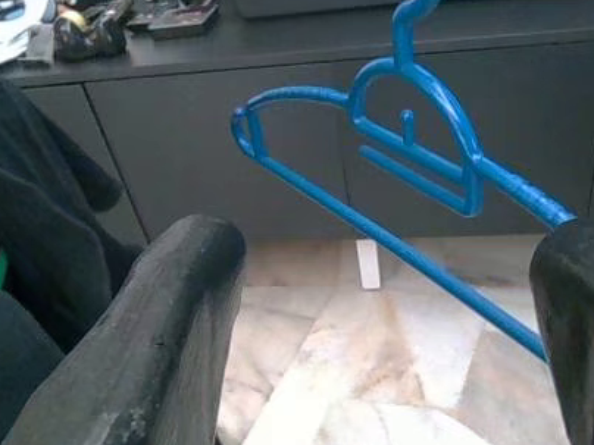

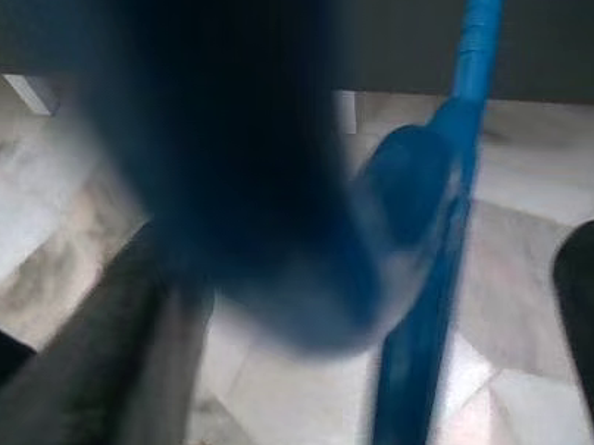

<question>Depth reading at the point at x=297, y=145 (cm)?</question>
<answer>7.3 centimetres</answer>
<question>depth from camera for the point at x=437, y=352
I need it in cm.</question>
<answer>10.2 centimetres</answer>
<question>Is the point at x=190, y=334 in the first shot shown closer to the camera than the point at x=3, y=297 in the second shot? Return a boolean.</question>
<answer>True</answer>
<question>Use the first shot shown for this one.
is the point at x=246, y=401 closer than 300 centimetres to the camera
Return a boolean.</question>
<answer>True</answer>
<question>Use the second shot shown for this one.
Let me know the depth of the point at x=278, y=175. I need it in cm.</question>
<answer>7.3 centimetres</answer>
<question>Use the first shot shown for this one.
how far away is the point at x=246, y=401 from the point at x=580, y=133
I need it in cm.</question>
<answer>68.0 centimetres</answer>
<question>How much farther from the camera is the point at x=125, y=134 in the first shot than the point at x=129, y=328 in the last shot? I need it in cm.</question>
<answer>85.7 centimetres</answer>
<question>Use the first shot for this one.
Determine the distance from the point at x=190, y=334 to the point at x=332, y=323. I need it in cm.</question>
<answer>106.7 centimetres</answer>
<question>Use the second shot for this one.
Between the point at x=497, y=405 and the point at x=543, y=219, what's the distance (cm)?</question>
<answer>28.3 centimetres</answer>
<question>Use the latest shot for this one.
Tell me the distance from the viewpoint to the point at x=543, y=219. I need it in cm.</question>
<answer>84.5 centimetres</answer>
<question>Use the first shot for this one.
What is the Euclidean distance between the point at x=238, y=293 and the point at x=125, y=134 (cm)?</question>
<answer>87.4 centimetres</answer>
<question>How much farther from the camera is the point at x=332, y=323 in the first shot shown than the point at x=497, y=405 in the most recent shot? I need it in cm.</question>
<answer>38.8 centimetres</answer>
